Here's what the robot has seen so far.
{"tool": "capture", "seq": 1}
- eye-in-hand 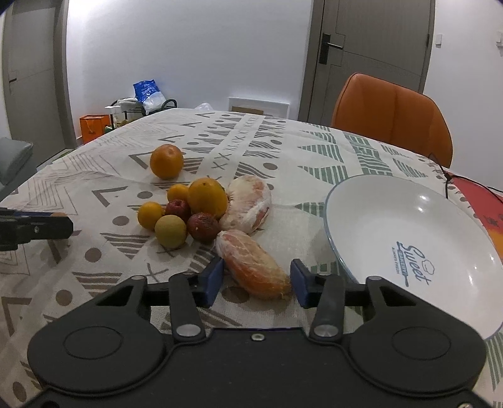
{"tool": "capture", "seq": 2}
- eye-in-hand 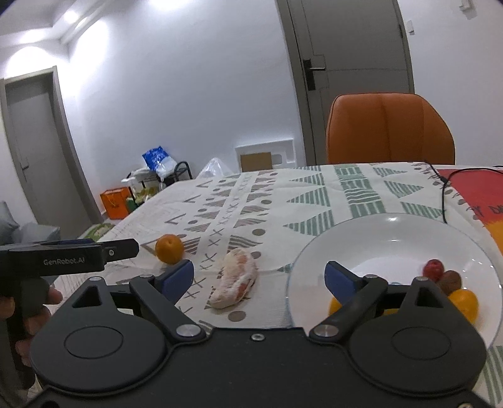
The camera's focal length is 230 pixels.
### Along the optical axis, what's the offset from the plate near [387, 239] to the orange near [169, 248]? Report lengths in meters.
Roughly 0.062 metres.

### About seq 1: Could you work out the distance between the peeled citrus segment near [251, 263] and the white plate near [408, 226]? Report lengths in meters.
Roughly 0.183 metres.

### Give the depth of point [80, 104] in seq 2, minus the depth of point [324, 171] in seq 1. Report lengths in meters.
1.587 metres.

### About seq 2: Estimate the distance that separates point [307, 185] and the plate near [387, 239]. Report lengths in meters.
Roughly 0.224 metres.

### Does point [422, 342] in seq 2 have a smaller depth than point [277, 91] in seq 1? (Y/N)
Y.

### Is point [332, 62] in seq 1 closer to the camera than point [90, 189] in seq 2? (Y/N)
Y.

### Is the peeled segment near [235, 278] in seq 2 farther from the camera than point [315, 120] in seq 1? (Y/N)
N.

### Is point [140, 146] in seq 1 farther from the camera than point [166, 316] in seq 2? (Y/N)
Y.

